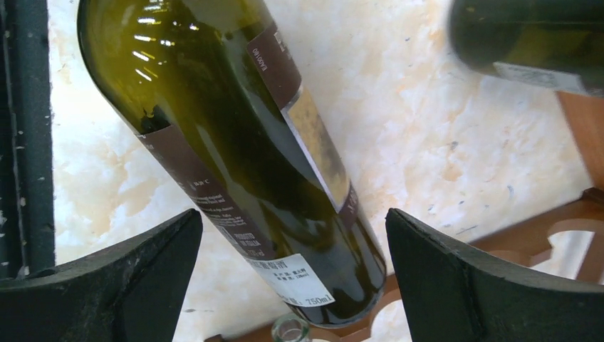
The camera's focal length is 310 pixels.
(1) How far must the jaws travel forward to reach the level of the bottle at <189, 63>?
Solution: approx. 1.3 centimeters
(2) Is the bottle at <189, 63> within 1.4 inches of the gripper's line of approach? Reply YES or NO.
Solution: NO
